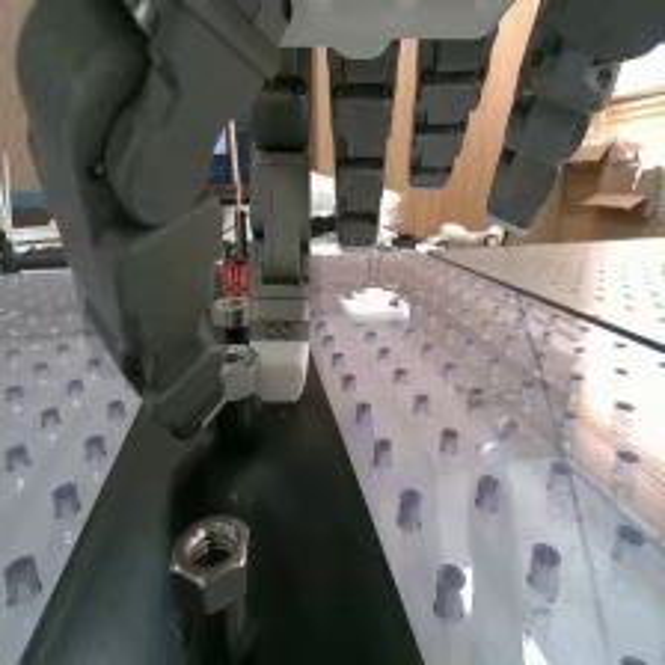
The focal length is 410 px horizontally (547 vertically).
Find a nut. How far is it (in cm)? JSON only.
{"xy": [212, 556], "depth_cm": 7.3}
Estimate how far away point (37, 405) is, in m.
0.170
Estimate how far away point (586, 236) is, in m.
2.853
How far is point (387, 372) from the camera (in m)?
0.192
